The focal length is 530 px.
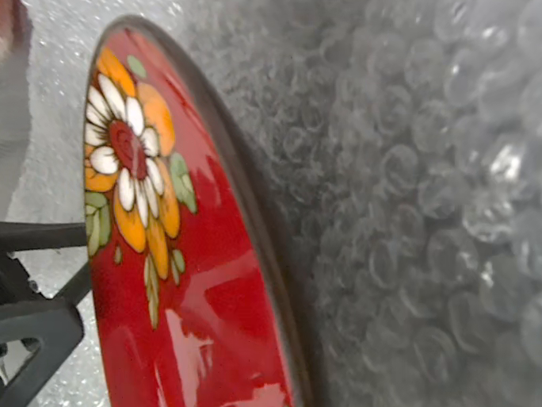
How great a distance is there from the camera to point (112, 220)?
7.52 inches

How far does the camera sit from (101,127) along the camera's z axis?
17.9 centimetres

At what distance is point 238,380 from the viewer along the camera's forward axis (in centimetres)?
13.9

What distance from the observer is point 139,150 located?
0.163 metres

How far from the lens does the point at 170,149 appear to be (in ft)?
0.473

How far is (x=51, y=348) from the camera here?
221 mm

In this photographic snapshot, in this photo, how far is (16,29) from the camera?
39.2 cm

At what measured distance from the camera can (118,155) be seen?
175mm

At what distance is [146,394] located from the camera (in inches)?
7.46
